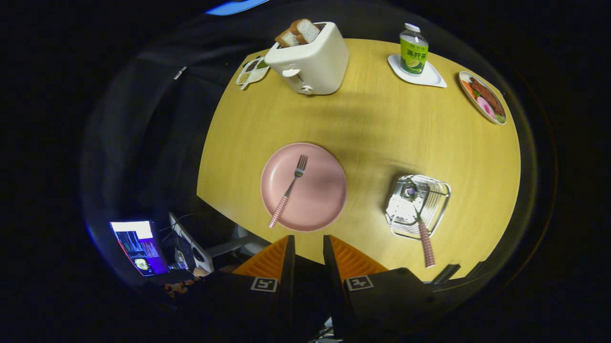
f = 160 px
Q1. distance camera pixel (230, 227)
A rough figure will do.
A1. approximately 118 cm

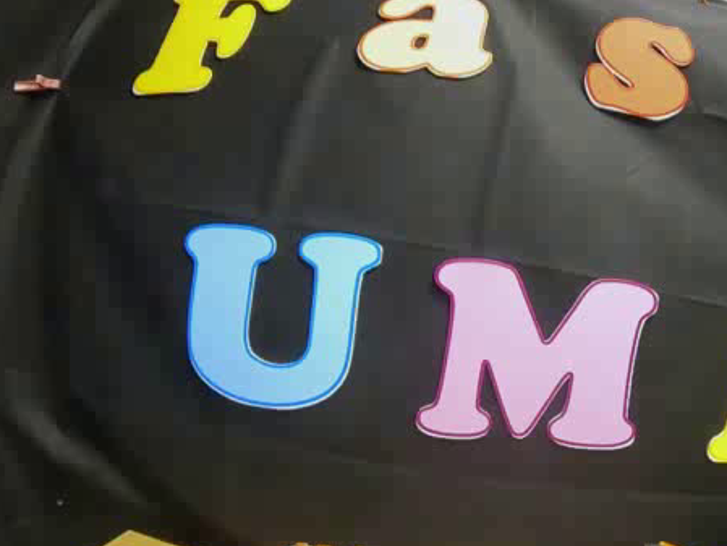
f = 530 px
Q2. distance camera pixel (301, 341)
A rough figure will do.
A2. approximately 84 cm

